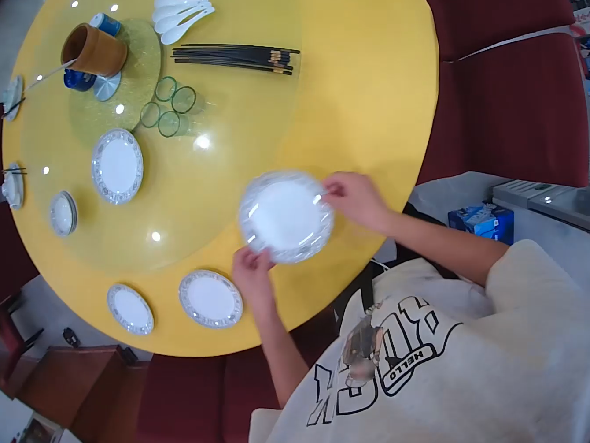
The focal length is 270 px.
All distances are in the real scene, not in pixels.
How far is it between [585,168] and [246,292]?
2.705 ft

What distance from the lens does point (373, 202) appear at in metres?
0.407

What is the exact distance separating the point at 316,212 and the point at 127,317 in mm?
675

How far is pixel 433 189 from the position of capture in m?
1.382

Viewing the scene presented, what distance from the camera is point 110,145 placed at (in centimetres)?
52.0

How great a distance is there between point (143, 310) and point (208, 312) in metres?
0.217

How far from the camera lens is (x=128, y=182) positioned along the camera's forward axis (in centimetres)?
53.9

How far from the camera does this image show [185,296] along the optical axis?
648 millimetres

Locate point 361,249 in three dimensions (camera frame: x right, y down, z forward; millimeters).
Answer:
(154, 66, 618)

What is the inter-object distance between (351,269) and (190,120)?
1.622ft

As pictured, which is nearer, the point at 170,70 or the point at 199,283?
the point at 170,70

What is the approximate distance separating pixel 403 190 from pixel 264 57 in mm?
419

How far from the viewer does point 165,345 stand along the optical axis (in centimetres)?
66.8

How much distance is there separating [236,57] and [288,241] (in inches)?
15.11

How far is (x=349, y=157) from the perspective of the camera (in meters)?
0.563

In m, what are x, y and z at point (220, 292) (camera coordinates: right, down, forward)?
(-0.191, 0.174, 0.645)

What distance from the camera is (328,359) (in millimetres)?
357

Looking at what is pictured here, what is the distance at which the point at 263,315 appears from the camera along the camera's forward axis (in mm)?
459

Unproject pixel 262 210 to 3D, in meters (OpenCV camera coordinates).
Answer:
(-0.061, -0.019, 0.508)
